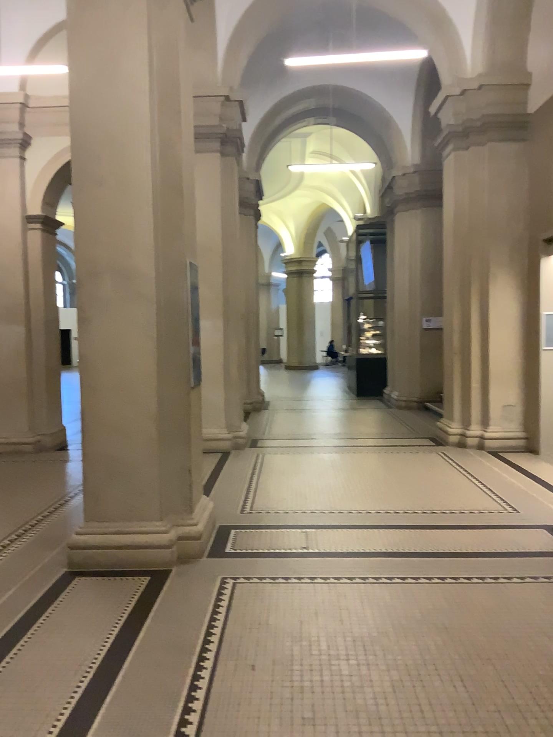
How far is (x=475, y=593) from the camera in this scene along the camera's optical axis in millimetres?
3604

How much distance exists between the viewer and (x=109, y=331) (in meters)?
4.11

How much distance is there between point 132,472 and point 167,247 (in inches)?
61.6

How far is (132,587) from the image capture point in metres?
3.75

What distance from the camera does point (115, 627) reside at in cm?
318

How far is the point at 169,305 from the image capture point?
4.27 meters

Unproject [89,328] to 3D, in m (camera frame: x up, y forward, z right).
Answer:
(0.22, 4.12, -1.25)

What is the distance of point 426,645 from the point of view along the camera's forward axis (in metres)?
3.00

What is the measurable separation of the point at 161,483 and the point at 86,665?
1.50 meters

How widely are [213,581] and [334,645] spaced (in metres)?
1.04

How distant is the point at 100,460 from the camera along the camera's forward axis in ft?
13.6

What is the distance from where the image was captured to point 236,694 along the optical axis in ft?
8.65

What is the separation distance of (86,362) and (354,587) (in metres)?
2.26

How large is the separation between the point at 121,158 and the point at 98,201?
330 mm

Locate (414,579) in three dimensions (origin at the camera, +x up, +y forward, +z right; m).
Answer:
(-1.36, 3.83, 0.87)

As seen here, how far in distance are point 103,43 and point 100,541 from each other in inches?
130

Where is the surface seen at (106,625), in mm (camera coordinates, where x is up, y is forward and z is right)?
(-1389, 3217, -886)

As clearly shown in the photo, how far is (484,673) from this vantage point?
2.75 m
